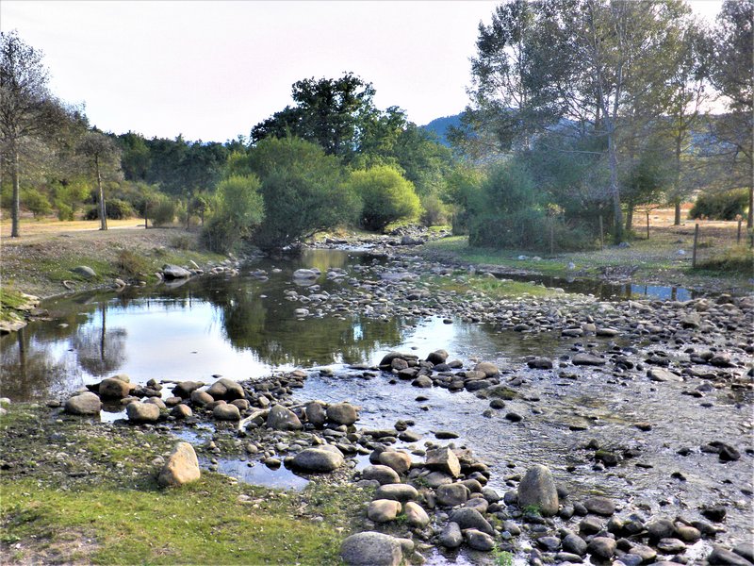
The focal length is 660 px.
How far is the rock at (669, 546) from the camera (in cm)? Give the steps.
Endpoints: (656, 546), (686, 546)
Physical span ≈ 27.2 cm
Apparent span = 686 − 656 = 30 px
Distance = focal length × physical span / apparent span = 660 × 27.2 / 30 = 598.4 cm
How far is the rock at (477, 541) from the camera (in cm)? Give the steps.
Endpoints: (463, 533), (495, 547)
Physical span ≈ 32.3 cm
Apparent span = √((495 − 463)² + (547 − 533)²) = 35 px
Distance = focal length × physical span / apparent span = 660 × 32.3 / 35 = 609.1 cm
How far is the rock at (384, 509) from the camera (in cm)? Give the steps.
Endpoints: (366, 511), (401, 511)
Physical span ≈ 34.0 cm
Apparent span = 401 − 366 = 35 px
Distance = focal length × physical span / apparent span = 660 × 34.0 / 35 = 641.1 cm
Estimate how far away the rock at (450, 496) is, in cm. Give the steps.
Endpoints: (435, 493), (469, 493)
Physical span ≈ 36.2 cm
Apparent span = 469 − 435 = 34 px
Distance = focal length × physical span / apparent span = 660 × 36.2 / 34 = 702.7 cm
